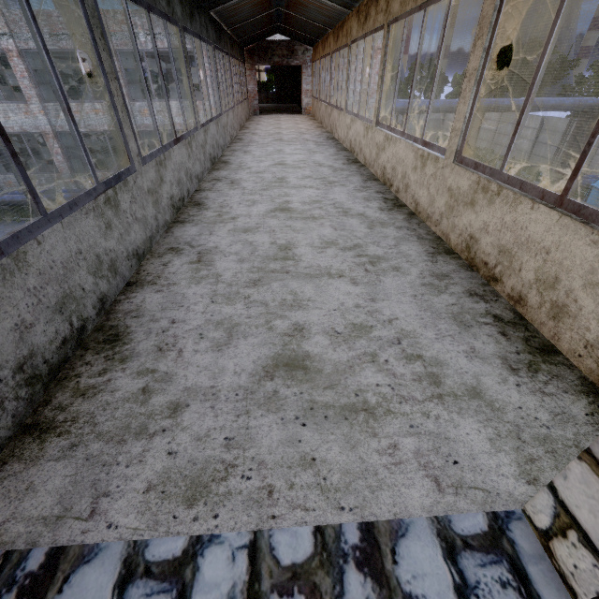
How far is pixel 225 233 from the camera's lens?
379 cm

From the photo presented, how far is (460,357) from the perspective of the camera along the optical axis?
2.06 meters

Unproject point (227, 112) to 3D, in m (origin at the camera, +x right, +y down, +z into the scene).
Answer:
(-2.21, -5.76, 9.24)

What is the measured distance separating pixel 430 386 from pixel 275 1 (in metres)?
11.6

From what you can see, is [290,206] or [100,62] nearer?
[100,62]

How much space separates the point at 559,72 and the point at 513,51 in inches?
184

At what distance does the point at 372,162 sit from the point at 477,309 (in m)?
4.65

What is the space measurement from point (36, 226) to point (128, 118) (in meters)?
1.86

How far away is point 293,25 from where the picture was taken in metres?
11.6

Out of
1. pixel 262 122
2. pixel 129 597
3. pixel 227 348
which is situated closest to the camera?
pixel 129 597

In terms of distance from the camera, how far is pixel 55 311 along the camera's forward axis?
198cm

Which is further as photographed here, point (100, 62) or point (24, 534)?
point (100, 62)

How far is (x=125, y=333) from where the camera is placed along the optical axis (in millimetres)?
2297

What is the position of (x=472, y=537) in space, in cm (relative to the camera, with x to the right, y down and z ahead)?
(72, 99, 125)

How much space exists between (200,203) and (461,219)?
3695mm

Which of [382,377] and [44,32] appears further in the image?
[44,32]

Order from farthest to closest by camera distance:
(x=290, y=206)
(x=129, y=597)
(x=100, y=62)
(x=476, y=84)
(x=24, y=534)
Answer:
(x=290, y=206), (x=476, y=84), (x=100, y=62), (x=24, y=534), (x=129, y=597)

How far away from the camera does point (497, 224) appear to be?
8.76 feet

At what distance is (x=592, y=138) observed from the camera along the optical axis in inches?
73.2

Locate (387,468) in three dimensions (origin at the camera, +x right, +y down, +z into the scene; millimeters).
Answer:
(433, 837, 1483)

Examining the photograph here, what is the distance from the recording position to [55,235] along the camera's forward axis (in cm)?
201

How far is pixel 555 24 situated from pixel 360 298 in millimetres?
2325

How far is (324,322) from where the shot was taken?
2381 millimetres
